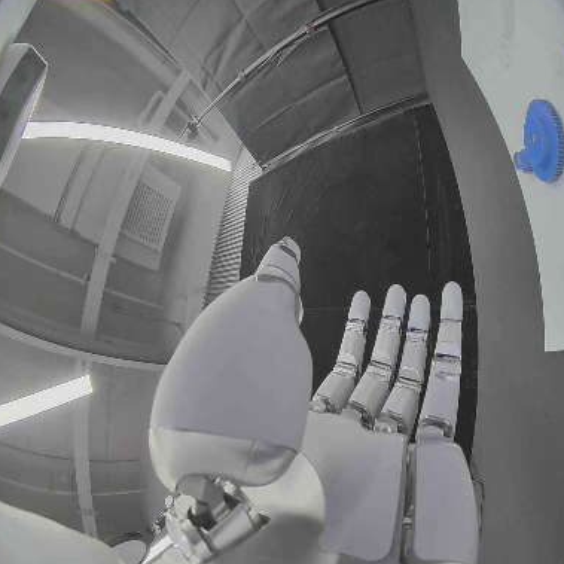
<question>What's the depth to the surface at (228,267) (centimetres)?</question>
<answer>About 166.4 cm.</answer>
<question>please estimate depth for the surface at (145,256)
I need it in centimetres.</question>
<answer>About 187.4 cm.</answer>
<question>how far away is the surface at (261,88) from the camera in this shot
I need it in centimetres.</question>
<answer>About 102.9 cm.</answer>
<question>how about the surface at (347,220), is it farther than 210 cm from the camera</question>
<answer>No.</answer>
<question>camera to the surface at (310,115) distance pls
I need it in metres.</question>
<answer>About 1.086 m.</answer>
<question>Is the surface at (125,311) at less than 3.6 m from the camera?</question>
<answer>Yes.</answer>
